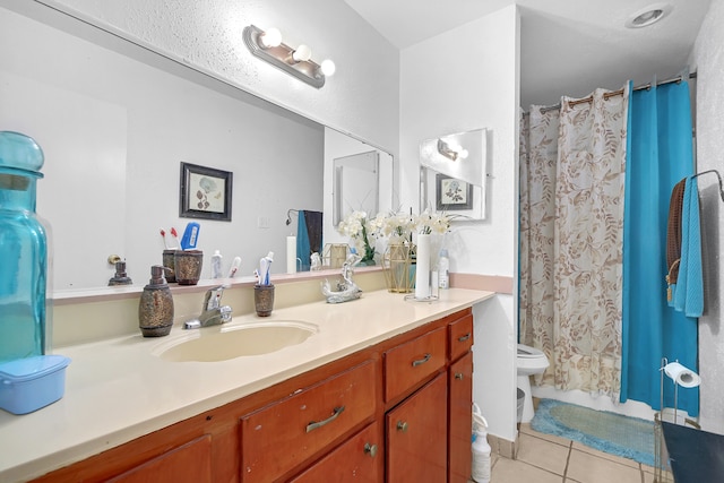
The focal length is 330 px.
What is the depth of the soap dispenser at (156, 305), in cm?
88.7
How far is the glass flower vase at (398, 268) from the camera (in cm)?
173.5
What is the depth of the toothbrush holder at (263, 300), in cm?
115.8
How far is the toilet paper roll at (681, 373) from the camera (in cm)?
145.1
